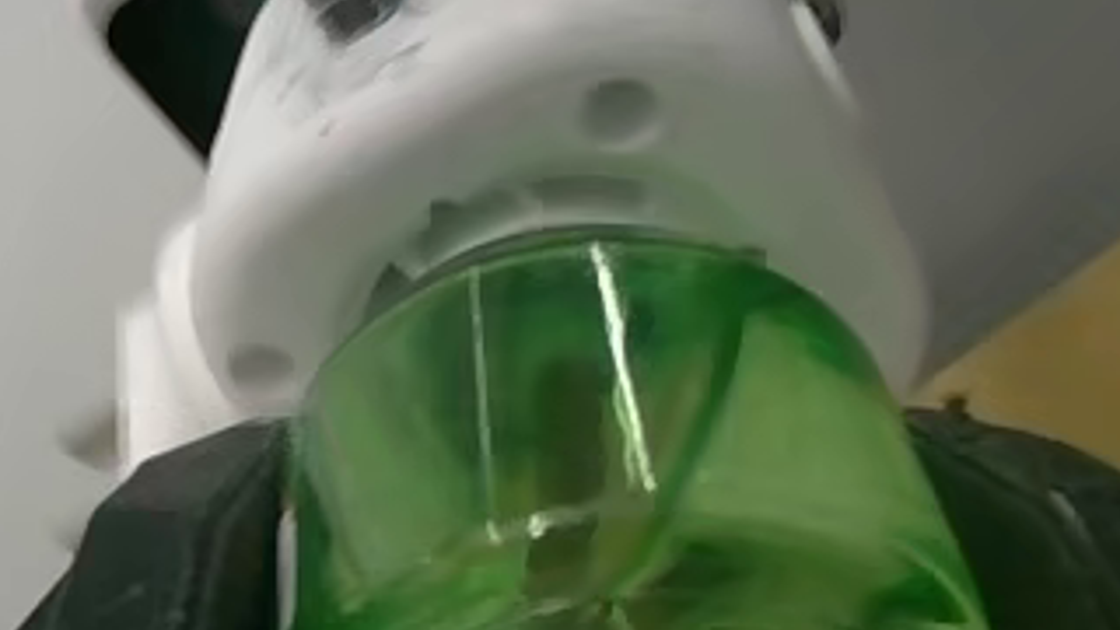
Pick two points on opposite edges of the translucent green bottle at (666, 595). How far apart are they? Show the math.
True size ≈ 3.7 cm
Endpoints: (295, 595), (974, 595)
Apparent size = 974 - 295 = 679 px
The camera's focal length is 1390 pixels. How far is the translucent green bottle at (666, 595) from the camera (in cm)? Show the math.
Distance from the camera = focal length * true size / apparent size = 1390 * 3.7 / 679 = 7.6 cm
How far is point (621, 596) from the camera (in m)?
0.08
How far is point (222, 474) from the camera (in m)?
0.08
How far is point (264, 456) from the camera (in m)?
0.09
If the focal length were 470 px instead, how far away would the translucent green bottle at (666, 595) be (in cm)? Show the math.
Distance from the camera = focal length * true size / apparent size = 470 * 3.7 / 679 = 2.6 cm
